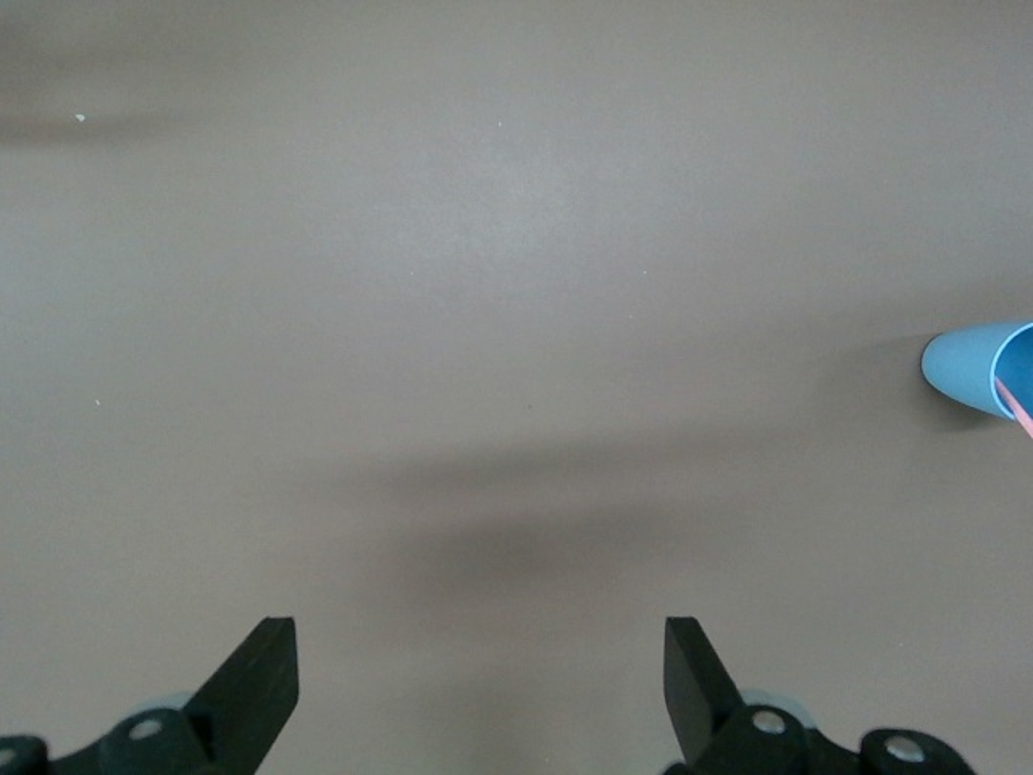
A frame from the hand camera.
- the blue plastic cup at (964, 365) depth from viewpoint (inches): 19.5
